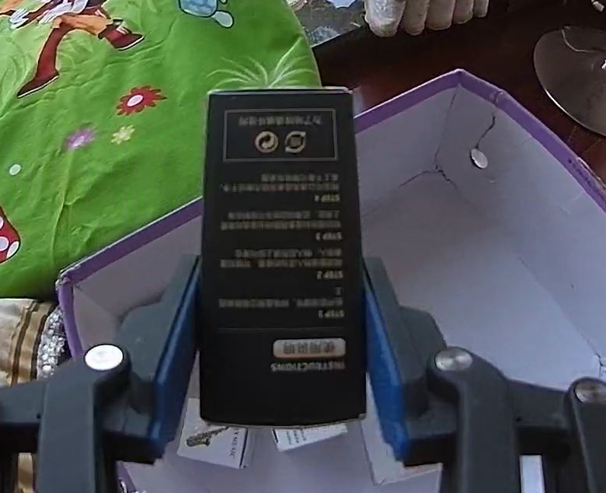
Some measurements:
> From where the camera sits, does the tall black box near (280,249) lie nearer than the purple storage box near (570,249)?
yes
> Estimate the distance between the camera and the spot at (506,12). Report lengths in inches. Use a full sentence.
The spot at (506,12) appears at a camera distance of 45.7 in.
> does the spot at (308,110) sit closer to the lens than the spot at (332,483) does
yes
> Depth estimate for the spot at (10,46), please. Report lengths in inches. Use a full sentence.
Measured from the camera, the spot at (10,46) is 14.7 in away.
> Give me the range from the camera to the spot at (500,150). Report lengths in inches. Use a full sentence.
The spot at (500,150) is at a depth of 12.6 in.
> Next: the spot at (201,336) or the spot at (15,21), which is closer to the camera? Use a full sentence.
Of the spot at (201,336) and the spot at (15,21), nearest the camera position is the spot at (201,336).
